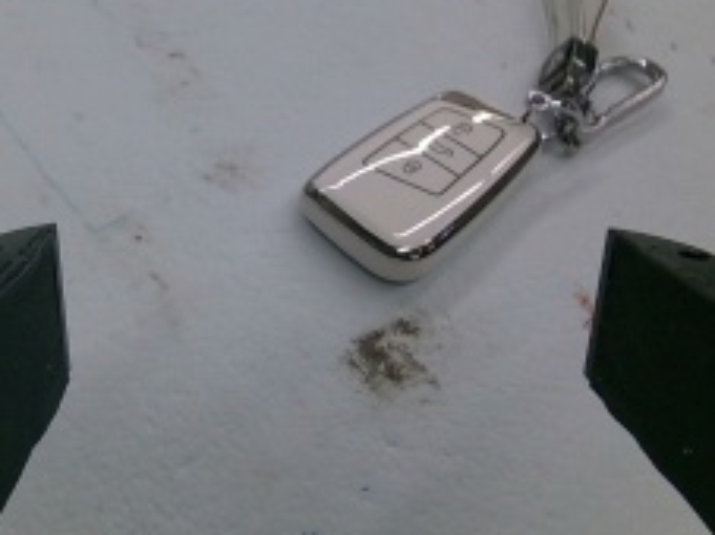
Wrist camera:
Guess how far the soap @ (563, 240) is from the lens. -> This photo doesn't show any soap.
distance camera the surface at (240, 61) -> About 22.8cm from the camera.
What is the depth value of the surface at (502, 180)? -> 19.5cm, roughly.
